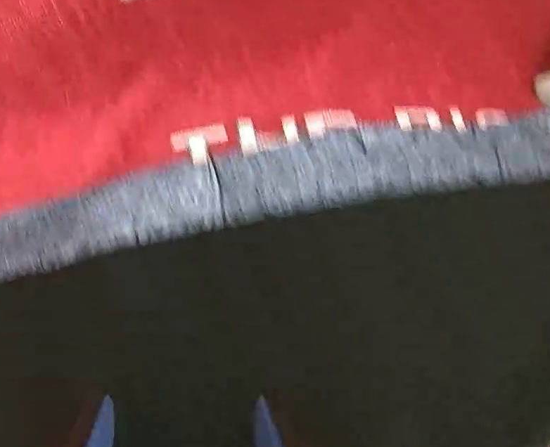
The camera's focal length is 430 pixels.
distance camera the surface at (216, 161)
7.8 in.
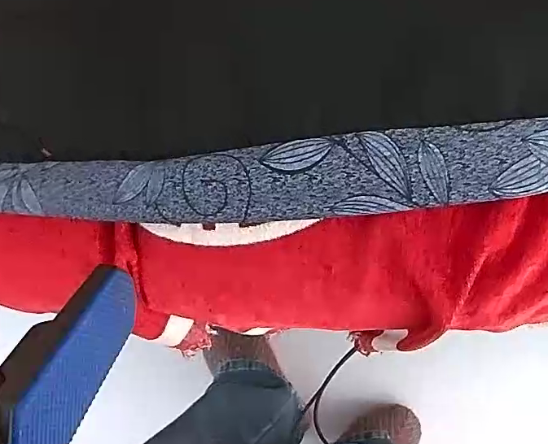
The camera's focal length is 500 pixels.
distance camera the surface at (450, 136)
11.9 in.
